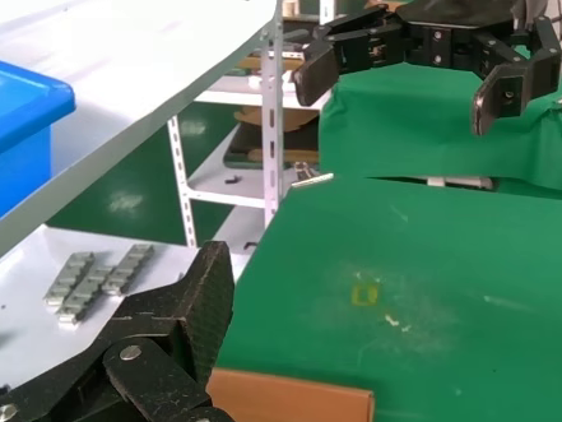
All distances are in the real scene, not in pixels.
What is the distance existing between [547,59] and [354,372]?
1.337 feet

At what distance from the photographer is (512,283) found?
686 mm

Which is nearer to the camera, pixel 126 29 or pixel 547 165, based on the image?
pixel 126 29

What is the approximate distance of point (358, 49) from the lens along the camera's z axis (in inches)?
13.19

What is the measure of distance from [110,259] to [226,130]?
2036 mm

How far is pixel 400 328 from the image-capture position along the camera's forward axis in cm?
63.6

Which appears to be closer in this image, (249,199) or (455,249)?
(455,249)

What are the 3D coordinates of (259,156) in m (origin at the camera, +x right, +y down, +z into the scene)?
(-0.068, -0.194, 2.002)

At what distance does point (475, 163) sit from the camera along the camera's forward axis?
1361 millimetres

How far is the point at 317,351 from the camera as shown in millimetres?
616

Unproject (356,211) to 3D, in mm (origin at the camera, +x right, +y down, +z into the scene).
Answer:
(118, 0, 850)

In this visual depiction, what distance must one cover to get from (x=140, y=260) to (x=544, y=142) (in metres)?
0.967

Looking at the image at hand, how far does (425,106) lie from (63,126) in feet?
3.384

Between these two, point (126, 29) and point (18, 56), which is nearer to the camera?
point (18, 56)

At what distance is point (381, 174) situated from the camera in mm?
1431

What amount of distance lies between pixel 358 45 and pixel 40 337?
0.686 metres

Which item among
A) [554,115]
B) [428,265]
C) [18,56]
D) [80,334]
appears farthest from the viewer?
[554,115]

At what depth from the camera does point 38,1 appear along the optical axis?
25.37 inches

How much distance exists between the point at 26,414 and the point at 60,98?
11.25 inches

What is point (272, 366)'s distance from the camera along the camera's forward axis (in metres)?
0.602

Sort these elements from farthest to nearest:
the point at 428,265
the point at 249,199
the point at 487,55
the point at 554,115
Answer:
the point at 249,199 > the point at 554,115 > the point at 428,265 > the point at 487,55

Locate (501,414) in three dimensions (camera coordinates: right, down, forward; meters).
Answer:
(0.221, 0.206, 0.526)

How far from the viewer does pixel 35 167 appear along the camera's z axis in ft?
1.196
